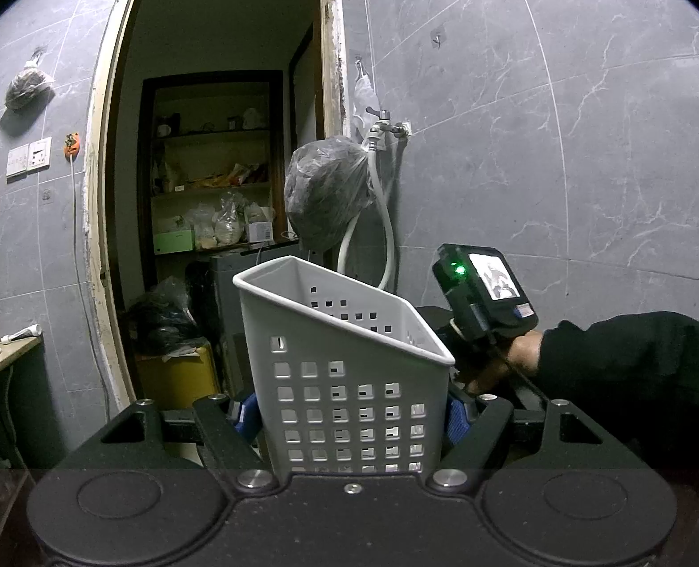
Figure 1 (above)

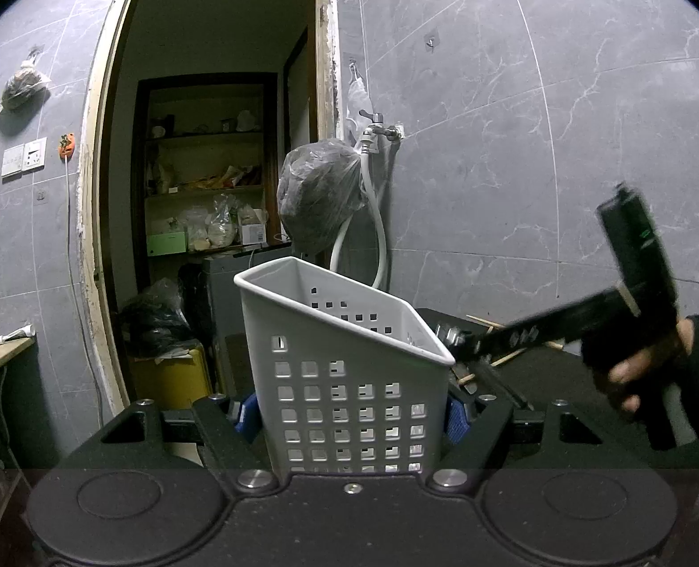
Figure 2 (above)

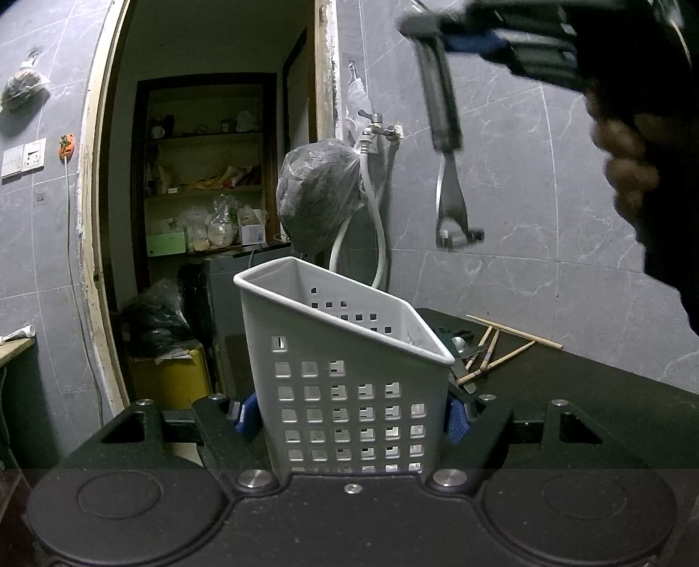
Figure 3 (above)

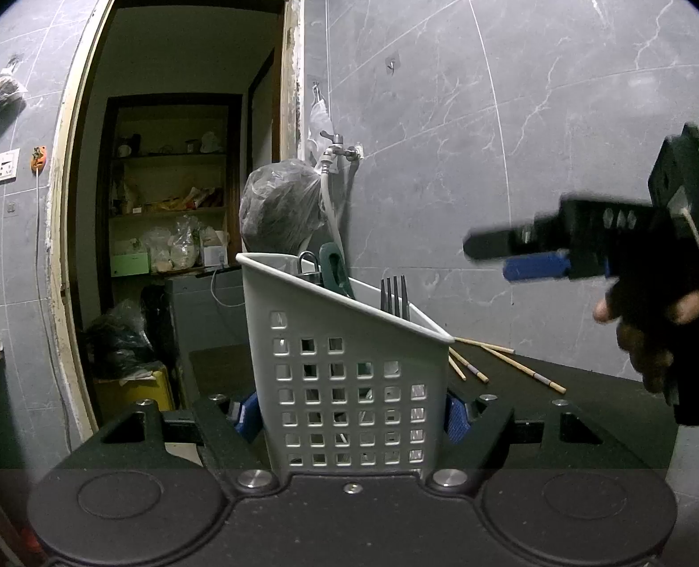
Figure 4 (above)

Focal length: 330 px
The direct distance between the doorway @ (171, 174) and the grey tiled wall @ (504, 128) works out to two hundred two centimetres.
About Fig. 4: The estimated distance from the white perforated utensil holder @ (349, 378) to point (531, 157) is fifty-three centimetres.
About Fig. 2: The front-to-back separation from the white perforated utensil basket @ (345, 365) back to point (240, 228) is one hundred ninety-five centimetres.
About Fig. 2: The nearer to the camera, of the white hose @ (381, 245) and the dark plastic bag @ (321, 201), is the dark plastic bag.
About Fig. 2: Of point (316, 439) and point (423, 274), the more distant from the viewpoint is point (423, 274).
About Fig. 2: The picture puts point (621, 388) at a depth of sixteen centimetres.
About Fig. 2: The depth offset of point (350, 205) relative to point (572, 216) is forty-one centimetres.
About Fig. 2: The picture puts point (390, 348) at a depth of ten centimetres.
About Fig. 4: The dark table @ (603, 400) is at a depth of thirty centimetres.
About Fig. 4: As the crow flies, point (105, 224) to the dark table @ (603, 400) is two hundred twenty-seven centimetres.
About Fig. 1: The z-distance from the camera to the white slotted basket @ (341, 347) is eleven centimetres.
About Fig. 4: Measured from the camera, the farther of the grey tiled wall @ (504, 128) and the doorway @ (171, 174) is the doorway.
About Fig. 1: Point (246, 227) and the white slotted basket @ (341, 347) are two hundred eleven centimetres apart.
